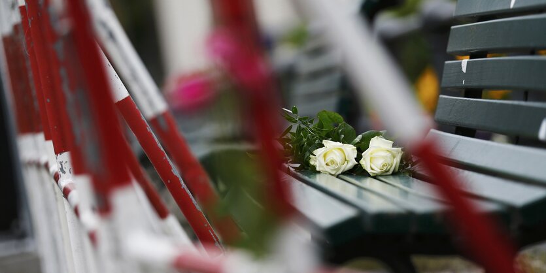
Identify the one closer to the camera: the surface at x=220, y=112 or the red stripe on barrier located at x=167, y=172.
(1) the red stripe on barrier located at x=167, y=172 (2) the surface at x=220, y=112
2
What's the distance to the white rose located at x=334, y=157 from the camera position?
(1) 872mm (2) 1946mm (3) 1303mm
3
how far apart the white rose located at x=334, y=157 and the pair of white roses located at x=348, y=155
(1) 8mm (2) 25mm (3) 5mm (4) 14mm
2
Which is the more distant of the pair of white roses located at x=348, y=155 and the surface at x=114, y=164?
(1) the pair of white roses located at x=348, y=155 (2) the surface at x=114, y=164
1
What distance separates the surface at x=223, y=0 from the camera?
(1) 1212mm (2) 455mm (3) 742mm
3
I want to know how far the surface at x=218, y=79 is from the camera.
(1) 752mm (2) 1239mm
1
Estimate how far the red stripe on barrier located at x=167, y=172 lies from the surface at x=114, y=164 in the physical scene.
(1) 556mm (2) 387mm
2
